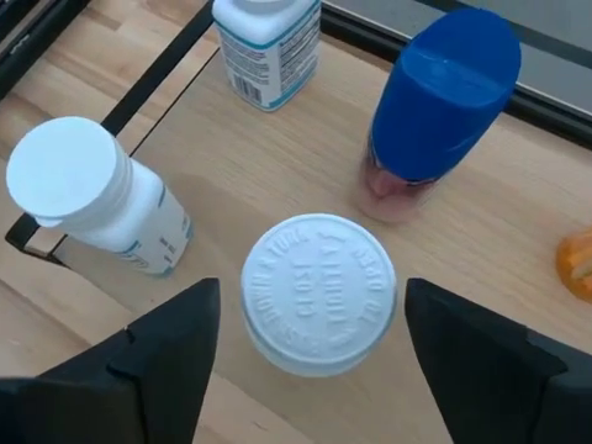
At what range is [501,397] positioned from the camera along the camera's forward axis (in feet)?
0.227

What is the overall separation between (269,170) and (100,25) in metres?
0.363

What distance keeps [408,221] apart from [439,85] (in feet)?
0.296

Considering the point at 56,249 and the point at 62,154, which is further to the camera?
the point at 56,249

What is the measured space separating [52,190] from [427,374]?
130mm

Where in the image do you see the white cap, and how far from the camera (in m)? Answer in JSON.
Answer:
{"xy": [318, 295], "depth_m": 0.106}

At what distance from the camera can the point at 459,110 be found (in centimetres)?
13.5

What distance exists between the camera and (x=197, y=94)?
9.42 inches

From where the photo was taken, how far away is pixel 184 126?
234 millimetres

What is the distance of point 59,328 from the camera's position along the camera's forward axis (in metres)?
0.342

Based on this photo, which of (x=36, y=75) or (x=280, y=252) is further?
(x=36, y=75)

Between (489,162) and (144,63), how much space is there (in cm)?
36.9

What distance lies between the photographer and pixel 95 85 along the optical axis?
0.422 meters

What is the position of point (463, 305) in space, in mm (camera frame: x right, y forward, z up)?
(36, 88, -18)

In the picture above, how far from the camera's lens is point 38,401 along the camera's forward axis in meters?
0.037

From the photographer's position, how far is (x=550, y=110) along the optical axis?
38.4 cm

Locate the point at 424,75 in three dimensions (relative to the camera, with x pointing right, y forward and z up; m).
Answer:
(0.043, 0.137, 0.049)

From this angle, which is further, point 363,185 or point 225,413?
point 225,413
